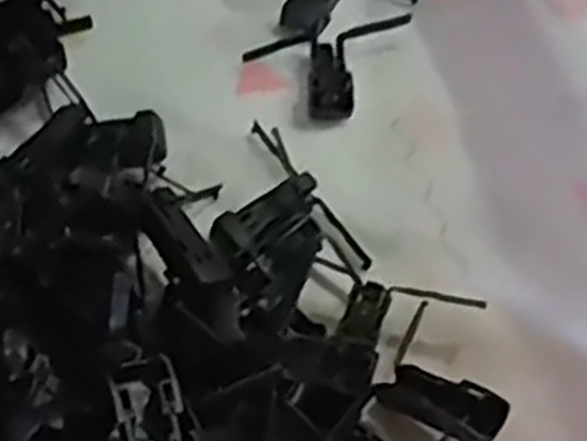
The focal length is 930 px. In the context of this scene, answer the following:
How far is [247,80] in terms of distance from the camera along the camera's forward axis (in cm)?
44.2

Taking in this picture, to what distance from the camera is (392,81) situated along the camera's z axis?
44.9cm

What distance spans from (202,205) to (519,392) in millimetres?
153

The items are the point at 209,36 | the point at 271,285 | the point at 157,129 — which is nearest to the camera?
the point at 271,285

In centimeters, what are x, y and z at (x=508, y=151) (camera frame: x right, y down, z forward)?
(9.8, -3.2, 42.9)

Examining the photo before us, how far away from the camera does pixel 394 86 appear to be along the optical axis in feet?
1.467

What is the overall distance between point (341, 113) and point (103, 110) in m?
0.108

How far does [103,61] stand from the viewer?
434 mm

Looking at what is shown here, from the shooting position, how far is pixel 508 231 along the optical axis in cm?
40.2

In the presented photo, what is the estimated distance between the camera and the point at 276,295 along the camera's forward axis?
37.2 cm

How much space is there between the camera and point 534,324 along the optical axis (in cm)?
37.6

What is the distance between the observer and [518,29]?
470 mm

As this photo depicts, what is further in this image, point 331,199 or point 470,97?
point 470,97

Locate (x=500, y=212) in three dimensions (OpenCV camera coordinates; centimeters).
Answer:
(9.1, -0.3, 40.8)

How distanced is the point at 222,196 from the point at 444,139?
10.8 centimetres

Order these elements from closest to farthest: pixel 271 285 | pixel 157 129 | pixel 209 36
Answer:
pixel 271 285 → pixel 157 129 → pixel 209 36

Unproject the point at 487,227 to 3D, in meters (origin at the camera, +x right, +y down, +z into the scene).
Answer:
(0.084, 0.003, 0.402)

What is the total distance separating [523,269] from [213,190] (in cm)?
13.7

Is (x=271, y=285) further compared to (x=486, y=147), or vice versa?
(x=486, y=147)

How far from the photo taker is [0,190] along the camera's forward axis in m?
0.371

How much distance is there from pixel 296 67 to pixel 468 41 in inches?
3.57

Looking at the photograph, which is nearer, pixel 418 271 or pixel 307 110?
pixel 418 271

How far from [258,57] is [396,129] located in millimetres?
76
